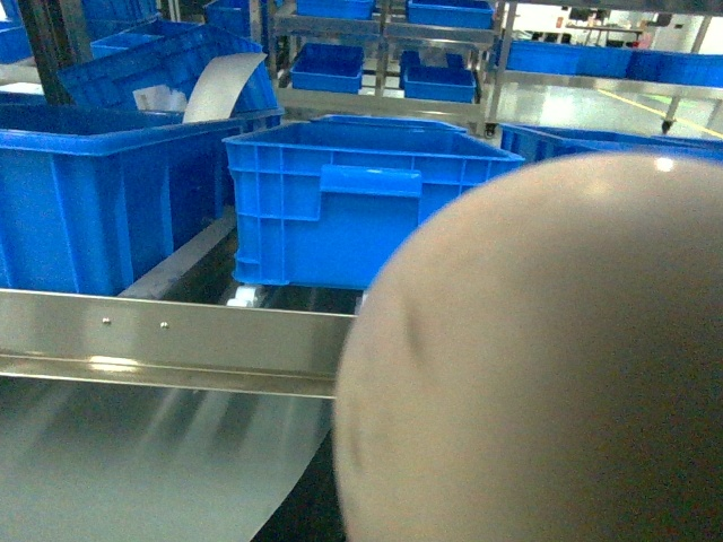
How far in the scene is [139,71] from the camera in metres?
0.903

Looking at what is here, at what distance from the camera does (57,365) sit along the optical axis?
466mm

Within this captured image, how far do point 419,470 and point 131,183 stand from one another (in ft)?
1.583

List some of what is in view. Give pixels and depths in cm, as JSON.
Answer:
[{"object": "tray", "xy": [299, 232], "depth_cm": 52.1}]

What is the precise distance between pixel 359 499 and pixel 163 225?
530 mm

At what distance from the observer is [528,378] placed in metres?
0.062

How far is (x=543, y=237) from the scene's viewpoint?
6.9 cm

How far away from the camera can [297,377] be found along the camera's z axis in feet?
1.550

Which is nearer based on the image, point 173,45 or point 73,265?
point 73,265

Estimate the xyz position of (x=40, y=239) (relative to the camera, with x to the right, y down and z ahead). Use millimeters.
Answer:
(-329, -41, 449)

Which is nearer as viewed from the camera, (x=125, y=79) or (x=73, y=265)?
(x=73, y=265)

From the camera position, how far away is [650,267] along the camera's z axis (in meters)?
0.062

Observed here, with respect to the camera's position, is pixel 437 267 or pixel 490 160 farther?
pixel 490 160

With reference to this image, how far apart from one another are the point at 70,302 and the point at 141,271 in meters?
0.080

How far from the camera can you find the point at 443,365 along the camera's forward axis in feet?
0.227

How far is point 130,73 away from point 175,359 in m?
0.720

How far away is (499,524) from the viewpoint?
0.062m

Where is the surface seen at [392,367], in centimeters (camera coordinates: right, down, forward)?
(0.3, 1.4, 7.7)
